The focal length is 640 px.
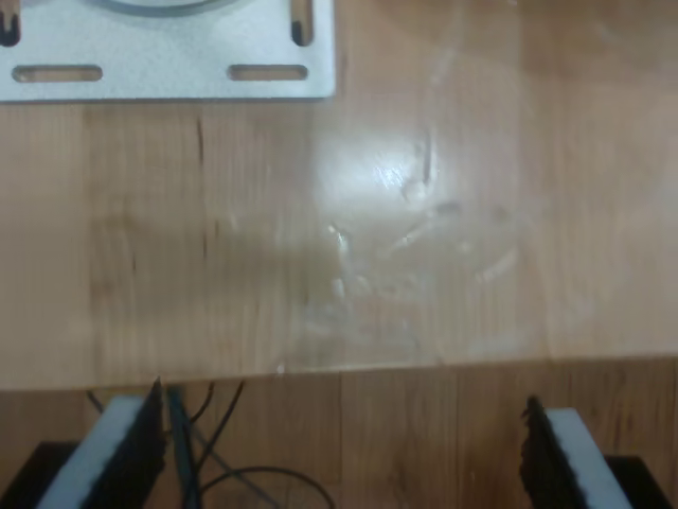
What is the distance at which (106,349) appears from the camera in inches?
9.90

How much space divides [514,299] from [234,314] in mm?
121

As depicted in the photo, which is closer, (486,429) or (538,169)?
(538,169)

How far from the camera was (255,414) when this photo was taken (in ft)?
3.74

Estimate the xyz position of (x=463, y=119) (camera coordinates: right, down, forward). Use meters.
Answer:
(0.049, -0.056, 0.274)

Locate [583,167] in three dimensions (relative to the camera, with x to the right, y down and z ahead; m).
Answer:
(0.104, -0.038, 0.286)

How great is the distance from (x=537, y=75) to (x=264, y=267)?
143 mm

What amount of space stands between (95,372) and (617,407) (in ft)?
3.86

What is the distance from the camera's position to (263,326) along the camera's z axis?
0.858 feet

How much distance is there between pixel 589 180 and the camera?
0.943ft

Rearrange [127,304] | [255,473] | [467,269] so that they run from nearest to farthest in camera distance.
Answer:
1. [127,304]
2. [467,269]
3. [255,473]

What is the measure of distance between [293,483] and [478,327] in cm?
96.4

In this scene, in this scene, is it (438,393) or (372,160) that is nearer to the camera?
(372,160)

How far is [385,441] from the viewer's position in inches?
46.52

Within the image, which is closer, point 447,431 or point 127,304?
point 127,304

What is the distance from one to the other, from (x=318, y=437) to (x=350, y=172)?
0.97 m

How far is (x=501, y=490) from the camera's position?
4.000ft

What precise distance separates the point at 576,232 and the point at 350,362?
11.6cm

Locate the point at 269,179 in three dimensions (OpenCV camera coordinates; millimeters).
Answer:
(-31, -29, 258)

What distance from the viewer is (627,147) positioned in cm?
29.0

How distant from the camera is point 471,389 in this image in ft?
3.92

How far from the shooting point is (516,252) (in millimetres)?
282

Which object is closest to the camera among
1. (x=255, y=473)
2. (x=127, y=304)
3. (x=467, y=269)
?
(x=127, y=304)
